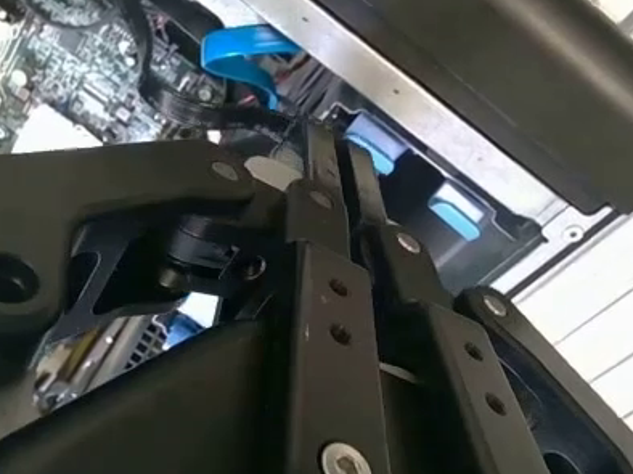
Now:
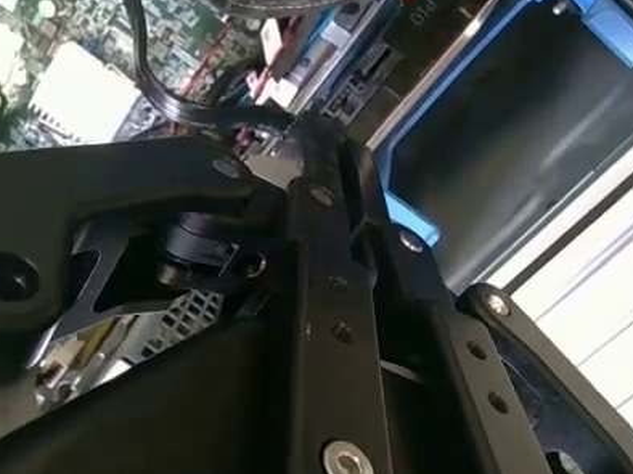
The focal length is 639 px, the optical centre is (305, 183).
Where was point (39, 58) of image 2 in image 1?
[16, 116]
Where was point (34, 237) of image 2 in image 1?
on the gripper
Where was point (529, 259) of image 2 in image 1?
hidden
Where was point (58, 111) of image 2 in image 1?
hidden
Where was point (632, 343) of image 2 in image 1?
hidden
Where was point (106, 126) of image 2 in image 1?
hidden
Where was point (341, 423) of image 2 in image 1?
on the gripper
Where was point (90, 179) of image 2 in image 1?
on the gripper
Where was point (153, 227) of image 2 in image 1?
on the gripper
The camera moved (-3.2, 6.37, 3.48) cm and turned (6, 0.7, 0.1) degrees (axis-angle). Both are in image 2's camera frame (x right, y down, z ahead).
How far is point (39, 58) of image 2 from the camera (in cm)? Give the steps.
Same point in image 1: (16, 116)
Lens distortion: small
With the camera's turn undone = (16, 116) rotated by (-6, -0.7, -0.1) degrees = (8, 183)
Shift in y = 183 - 58 = 125 px
Pixels from centre = 183 - 183 = 0 px
Depth = (focal length * move down - pixels from centre * move ahead) / shift = (639 * 6.37 - 0 * 3.48) / 125 = (4070.43 - 0) / 125 = 4070.43 / 125 = 32.6 cm
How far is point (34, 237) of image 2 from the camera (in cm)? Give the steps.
Same point in image 1: it moves with the camera, so can't triangulate
Depth: about 7.8 cm
